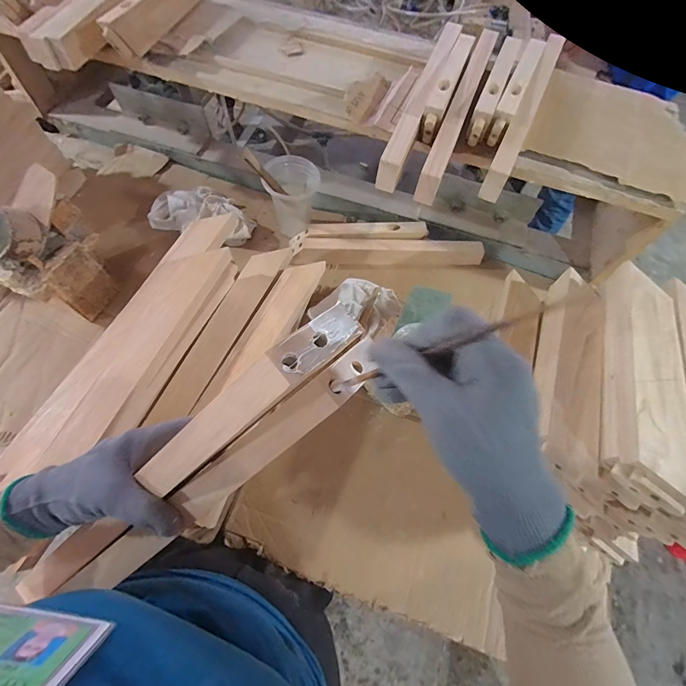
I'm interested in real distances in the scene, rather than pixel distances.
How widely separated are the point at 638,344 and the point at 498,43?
0.606 m

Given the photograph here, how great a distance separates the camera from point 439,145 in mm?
523

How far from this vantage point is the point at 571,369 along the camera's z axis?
480 mm

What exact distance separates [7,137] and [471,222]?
0.993 m

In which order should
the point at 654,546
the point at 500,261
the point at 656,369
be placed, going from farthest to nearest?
the point at 654,546 > the point at 500,261 > the point at 656,369

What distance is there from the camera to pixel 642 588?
130.9 centimetres

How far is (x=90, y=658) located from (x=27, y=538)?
14.0 cm

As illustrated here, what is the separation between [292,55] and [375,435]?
0.797 m

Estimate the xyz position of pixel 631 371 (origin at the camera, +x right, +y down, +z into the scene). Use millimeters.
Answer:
(352, 35, 431)

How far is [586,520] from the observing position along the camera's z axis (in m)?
0.503

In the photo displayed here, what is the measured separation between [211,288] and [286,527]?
1.327ft

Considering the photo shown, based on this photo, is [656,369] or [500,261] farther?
[500,261]

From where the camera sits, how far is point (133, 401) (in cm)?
47.0

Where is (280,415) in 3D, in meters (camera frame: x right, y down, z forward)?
(-0.048, 0.057, 0.276)

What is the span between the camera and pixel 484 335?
0.593 feet

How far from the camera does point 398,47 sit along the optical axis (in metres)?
0.779

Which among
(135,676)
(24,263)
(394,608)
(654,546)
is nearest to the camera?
(135,676)

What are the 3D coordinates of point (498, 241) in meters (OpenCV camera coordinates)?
(0.358, -0.234, 0.811)

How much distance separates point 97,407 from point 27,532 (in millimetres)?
192

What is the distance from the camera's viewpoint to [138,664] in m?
0.208

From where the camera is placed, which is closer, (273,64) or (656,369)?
(656,369)

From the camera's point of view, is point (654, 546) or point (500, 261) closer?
point (500, 261)

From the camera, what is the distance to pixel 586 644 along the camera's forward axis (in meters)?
0.177
